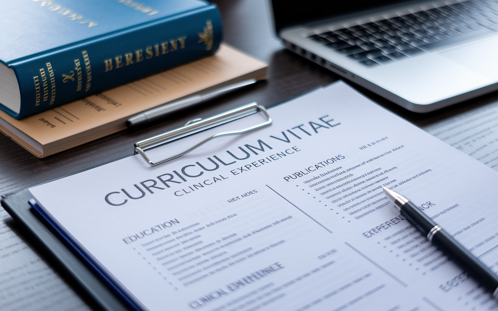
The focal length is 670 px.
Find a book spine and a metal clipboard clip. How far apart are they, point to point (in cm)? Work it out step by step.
Book spine: at (115, 60), depth ≈ 55.5 cm
Metal clipboard clip: at (200, 127), depth ≈ 52.9 cm
Offset across the image ≈ 9.2 cm
Depth offset = 55.5 − 52.9 = 2.6 cm
Straight-line distance = √(offset across the image² + depth offset²) = √(9.2² + 2.6²) = 9.6 cm
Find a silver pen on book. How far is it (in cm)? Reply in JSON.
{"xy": [183, 103], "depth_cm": 56.3}
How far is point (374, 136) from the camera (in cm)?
52.3
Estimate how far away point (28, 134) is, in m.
0.510
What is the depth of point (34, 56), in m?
0.513
